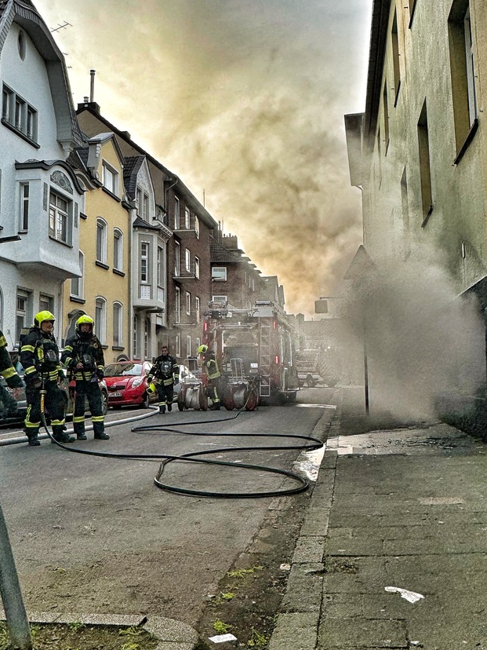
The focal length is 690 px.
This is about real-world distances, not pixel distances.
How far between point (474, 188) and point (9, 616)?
702 cm

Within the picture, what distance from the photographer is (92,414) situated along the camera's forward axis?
1066cm

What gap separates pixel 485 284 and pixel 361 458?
234 centimetres

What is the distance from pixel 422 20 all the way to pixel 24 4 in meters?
13.8

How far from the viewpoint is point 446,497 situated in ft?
17.4

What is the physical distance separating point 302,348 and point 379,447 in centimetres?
2251

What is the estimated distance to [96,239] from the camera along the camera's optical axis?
2612cm

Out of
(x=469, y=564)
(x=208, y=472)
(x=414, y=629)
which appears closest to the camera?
(x=414, y=629)

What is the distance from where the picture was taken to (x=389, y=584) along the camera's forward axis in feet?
11.4

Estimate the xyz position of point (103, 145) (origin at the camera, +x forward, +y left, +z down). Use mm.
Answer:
(26743, 5484, -7003)

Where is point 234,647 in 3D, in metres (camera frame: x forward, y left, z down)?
(3.07, 0.04, 1.40)

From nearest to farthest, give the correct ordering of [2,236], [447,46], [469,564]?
[469,564], [447,46], [2,236]

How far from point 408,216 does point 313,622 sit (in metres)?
12.6

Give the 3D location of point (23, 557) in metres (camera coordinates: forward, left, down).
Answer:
(4.38, 1.38, 1.45)

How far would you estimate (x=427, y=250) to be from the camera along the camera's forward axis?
449 inches

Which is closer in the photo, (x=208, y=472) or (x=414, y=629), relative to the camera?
(x=414, y=629)

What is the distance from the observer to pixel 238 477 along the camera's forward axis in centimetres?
739

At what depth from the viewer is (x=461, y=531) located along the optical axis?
4.30 m

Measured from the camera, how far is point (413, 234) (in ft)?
45.0

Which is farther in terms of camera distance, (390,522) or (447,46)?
(447,46)

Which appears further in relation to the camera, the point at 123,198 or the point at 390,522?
the point at 123,198

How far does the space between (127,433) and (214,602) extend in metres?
8.35

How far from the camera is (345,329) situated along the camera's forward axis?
51.6 feet
